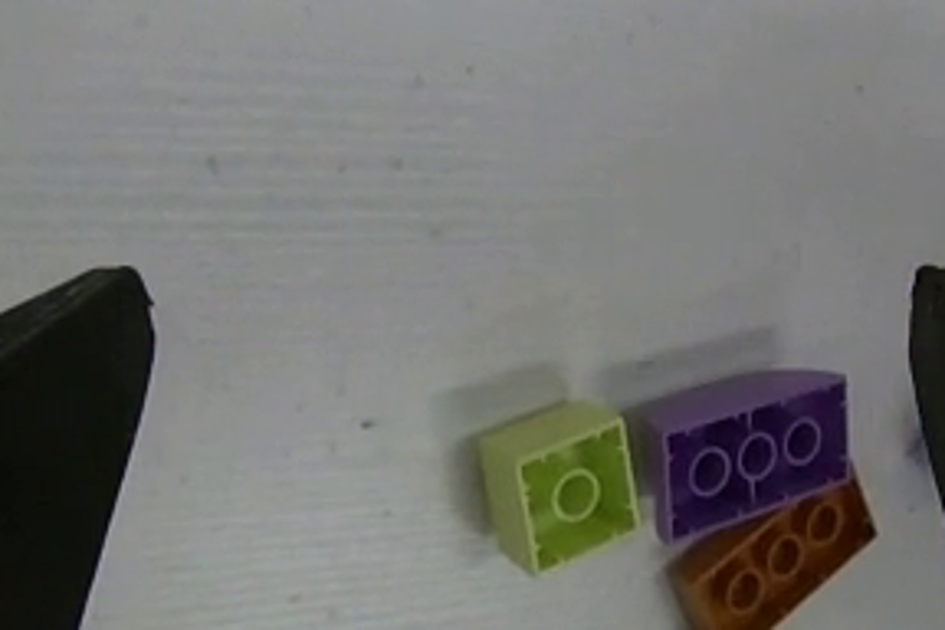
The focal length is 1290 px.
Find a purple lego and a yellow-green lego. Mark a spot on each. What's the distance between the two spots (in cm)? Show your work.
Purple lego: pixel (739, 447), depth ≈ 34.1 cm
Yellow-green lego: pixel (556, 467), depth ≈ 31.6 cm
Offset in the image plane ≈ 4.8 cm
Depth offset = 34.1 − 31.6 = 2.5 cm
Distance = √(offset in the image plane² + depth offset²) = √(4.8² + 2.5²) = 5.4 cm
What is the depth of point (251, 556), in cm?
29.5
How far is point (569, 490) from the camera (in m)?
0.32
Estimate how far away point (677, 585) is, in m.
0.36
